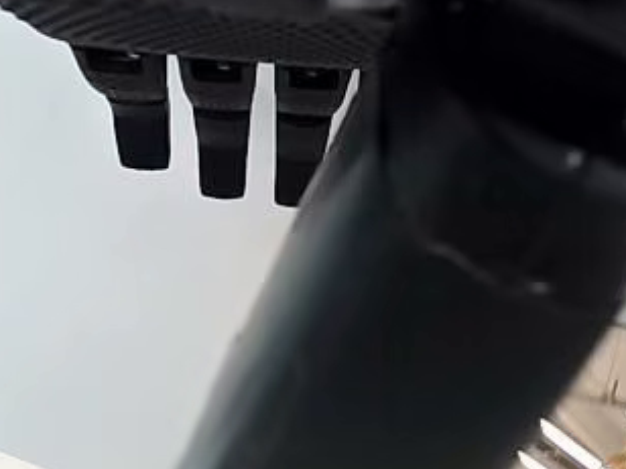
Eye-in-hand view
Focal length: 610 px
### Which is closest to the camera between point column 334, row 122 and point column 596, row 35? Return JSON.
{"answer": "point column 596, row 35"}

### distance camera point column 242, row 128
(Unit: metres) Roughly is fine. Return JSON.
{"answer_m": 0.15}

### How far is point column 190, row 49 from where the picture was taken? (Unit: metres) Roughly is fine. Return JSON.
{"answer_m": 0.08}

